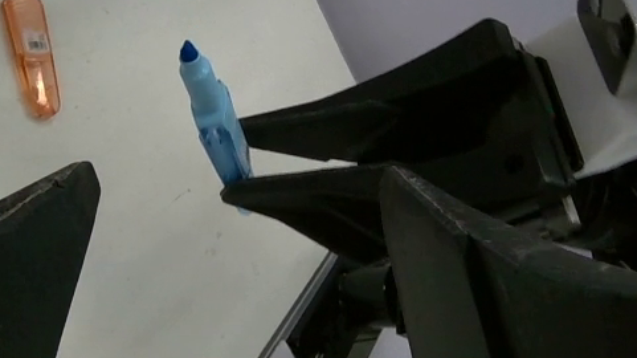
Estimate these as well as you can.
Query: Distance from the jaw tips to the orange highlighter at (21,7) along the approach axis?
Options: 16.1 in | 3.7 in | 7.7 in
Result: 7.7 in
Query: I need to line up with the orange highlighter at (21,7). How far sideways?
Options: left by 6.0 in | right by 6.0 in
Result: left by 6.0 in
